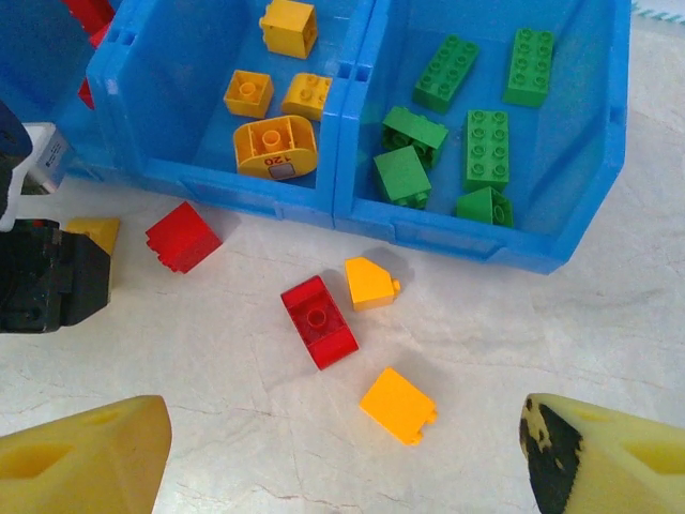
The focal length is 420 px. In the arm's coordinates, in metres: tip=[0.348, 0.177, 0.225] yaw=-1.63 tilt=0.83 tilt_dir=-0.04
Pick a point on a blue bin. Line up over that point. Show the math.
Blue bin: pixel (460, 229)
Going straight down, the gripper lands at: (352, 420)
Offset right in the image ≈ 0.072 m
Offset up in the image ≈ 0.113 m
Image right, in the arm's axes = (cos(yaw), sin(yaw)) = (cos(-1.63), sin(-1.63)) = (-0.059, -0.998)
Image up, in the arm's axes = (-sin(yaw), cos(yaw)) = (0.998, -0.059)
Move = offset right × image right + offset up × image up = 0.072 × (-0.059, -0.998) + 0.113 × (0.998, -0.059) = (0.109, -0.079) m
Target = tip + move = (0.348, 0.177) + (0.109, -0.079) = (0.457, 0.098) m
Length of the move = √(0.109² + (-0.079)²) = 0.135 m
Lined up before moving (within 0.02 m)? 0.135 ≥ 0.02, so no
